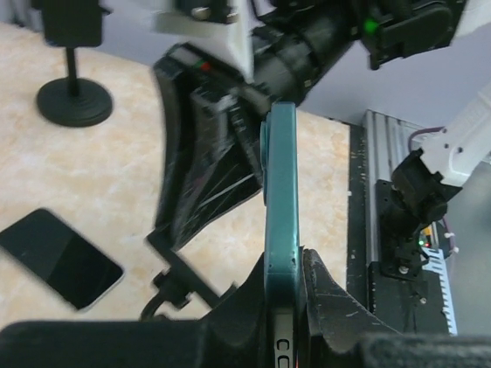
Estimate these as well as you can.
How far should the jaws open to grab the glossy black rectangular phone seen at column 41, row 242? It measures about 2.6 in.
